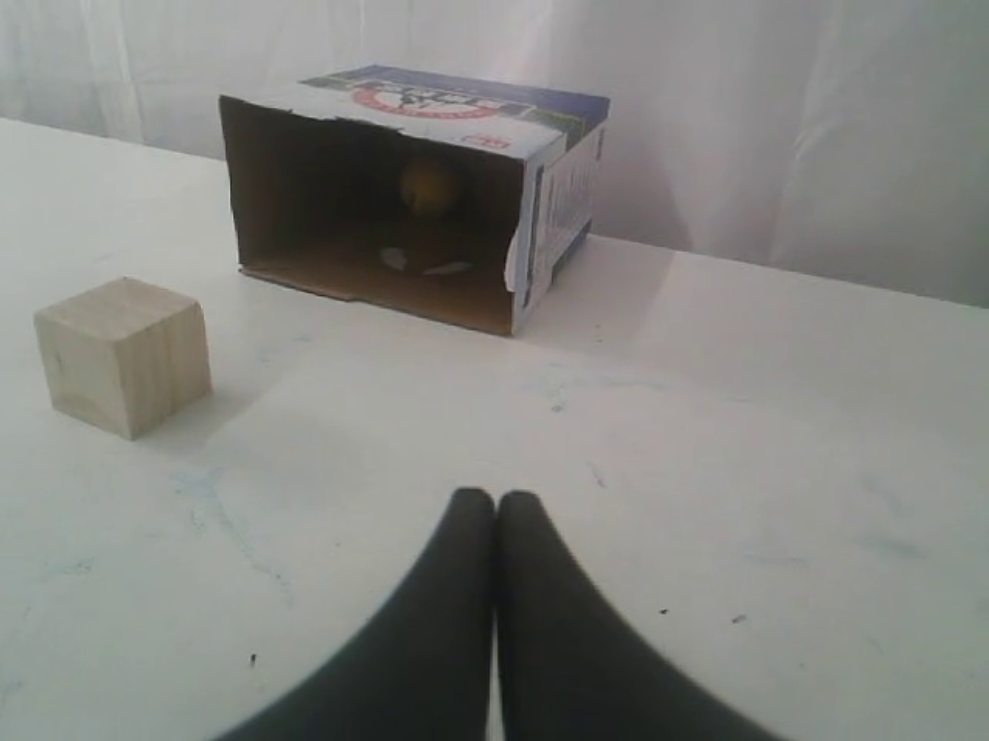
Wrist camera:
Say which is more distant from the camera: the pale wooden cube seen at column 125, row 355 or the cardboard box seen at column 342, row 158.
The cardboard box, it's more distant.
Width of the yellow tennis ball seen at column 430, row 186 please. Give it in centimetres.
Close to 5.7 cm.
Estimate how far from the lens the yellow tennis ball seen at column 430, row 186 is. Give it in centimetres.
Estimated at 73.3 cm.
